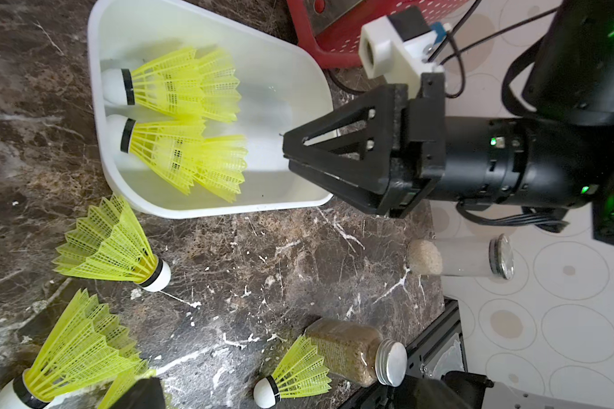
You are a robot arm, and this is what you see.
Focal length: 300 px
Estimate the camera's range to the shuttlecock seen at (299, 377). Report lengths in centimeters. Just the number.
32.2
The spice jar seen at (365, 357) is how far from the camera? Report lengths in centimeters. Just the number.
32.0
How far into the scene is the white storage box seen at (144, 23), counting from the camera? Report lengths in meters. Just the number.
0.242
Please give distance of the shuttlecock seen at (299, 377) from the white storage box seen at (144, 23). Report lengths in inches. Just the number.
13.4
